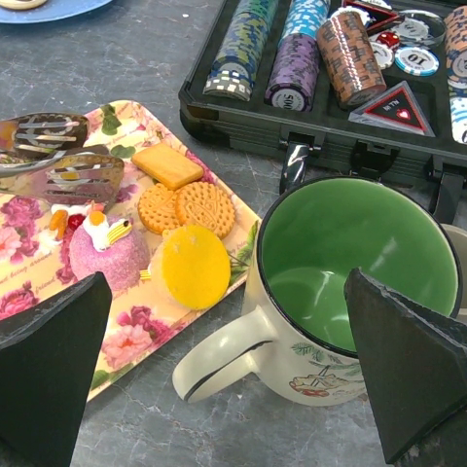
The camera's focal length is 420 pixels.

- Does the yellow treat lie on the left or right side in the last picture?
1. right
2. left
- 2.
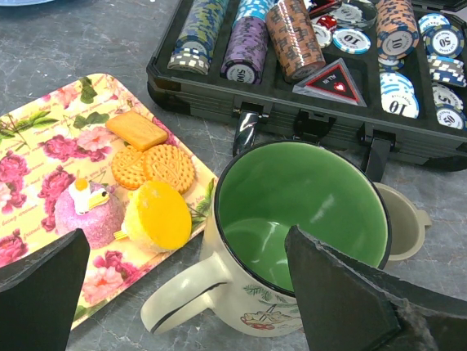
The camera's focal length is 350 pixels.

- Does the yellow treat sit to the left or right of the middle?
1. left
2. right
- 1.
